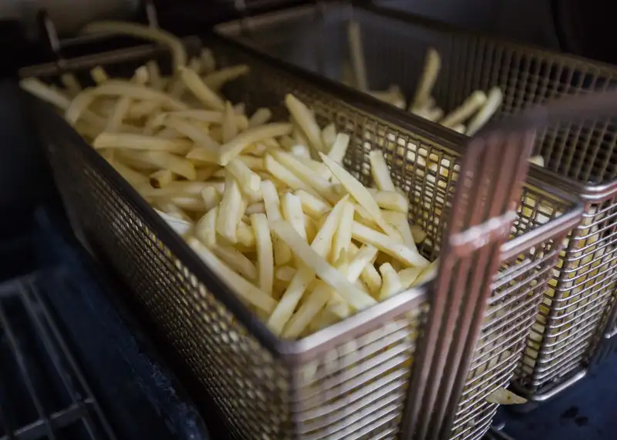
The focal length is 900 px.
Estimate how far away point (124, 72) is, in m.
0.633
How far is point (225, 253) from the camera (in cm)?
44.4
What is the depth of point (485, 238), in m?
0.338
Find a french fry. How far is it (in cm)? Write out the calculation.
Position in the image: (303, 270)
Endpoints: (274, 331), (345, 197)
Size in pixels = sqrt((345 - 274)^2 + (331 - 197)^2) = 152 px
Physical size ≈ 7.1 cm
Distance = focal length * physical size / size in pixels = 900 * 7.1 / 152 = 42.0 cm
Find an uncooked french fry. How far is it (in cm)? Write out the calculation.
Position in the image: (321, 267)
Endpoints: (273, 223), (366, 307)
Size in pixels = sqrt((366 - 273)^2 + (307 - 223)^2) = 125 px
Physical size ≈ 5.7 cm
Distance = focal length * physical size / size in pixels = 900 * 5.7 / 125 = 41.0 cm
